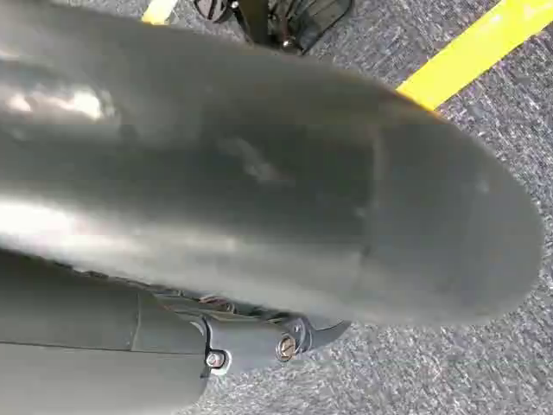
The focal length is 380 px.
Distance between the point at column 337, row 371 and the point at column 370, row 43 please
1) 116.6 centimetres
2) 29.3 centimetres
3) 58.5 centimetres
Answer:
3
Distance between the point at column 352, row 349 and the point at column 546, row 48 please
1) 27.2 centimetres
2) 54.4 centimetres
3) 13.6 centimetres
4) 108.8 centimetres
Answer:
2
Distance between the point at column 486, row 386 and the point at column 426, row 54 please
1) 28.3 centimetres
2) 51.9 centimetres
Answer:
2
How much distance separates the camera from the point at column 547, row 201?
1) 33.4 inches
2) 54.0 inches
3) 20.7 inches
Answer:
3
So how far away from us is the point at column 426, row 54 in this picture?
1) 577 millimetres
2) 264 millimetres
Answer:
1
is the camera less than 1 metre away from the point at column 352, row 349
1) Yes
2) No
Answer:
1
